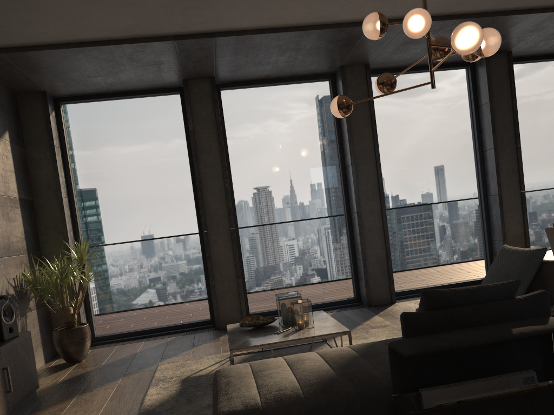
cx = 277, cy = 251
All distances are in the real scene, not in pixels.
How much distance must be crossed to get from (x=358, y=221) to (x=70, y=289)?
11.6 ft

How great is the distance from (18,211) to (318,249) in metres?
3.50

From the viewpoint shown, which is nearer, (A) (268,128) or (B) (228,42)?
(B) (228,42)

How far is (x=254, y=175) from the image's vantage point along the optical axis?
6.07m

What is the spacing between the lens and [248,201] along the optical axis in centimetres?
607

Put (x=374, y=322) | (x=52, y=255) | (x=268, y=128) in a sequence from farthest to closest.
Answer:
(x=268, y=128), (x=52, y=255), (x=374, y=322)

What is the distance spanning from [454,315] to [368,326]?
8.99 ft

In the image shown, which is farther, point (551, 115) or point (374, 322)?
point (551, 115)

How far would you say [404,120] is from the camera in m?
6.30

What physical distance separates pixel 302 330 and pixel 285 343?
0.98 feet

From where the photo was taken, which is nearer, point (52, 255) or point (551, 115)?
point (52, 255)

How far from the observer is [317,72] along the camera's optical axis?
6.00 meters

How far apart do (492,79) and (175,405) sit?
5560 millimetres

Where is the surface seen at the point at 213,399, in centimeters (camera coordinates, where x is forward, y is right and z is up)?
(258, -34, -80)

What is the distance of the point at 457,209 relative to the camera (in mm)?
6451

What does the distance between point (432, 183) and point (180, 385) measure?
433 centimetres

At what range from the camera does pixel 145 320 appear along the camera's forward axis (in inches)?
235

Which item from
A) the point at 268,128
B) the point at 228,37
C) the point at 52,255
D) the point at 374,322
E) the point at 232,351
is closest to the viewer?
the point at 232,351

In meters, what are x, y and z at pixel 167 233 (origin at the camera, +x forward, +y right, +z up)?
(5.95, -1.36, 0.22)

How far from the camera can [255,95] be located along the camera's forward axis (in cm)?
602

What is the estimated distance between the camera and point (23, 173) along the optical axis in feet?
17.4

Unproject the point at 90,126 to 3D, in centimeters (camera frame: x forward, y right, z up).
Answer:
(578, -226, 151)

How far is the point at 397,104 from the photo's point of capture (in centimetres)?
627
